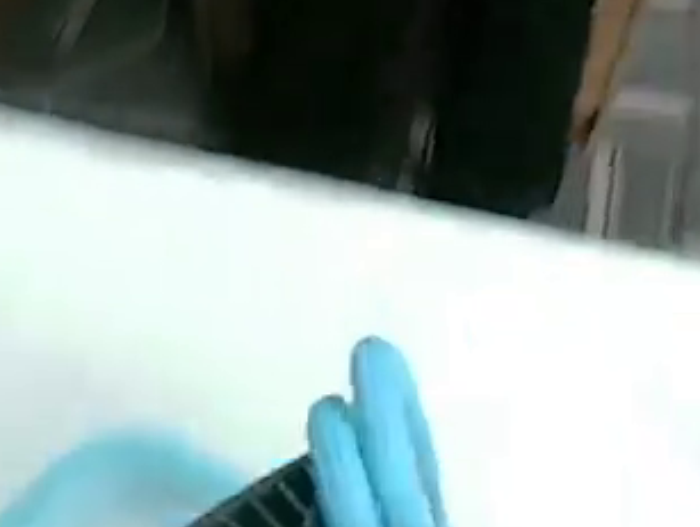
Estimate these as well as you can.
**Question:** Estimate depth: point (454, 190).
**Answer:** 1.153 m

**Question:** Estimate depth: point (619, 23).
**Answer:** 1.139 m

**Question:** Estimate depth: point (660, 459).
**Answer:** 0.318 m

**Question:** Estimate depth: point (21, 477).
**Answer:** 0.308 m

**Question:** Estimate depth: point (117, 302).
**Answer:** 0.349 m

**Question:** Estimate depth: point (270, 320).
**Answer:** 0.346 m

